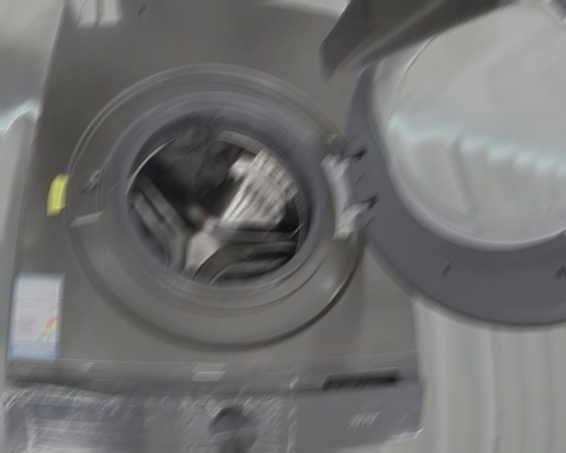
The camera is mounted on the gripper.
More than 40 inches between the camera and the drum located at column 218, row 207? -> No.
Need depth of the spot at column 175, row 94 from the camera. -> 21.7 inches.
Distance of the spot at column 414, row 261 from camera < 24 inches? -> Yes.
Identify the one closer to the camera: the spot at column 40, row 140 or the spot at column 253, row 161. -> The spot at column 40, row 140.
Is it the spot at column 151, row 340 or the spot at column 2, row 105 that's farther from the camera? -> The spot at column 2, row 105.
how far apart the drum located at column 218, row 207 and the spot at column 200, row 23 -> 16.1 inches.
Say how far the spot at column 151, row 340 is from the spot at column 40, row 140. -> 13.9 inches.
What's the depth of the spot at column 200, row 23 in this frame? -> 24.6 inches.
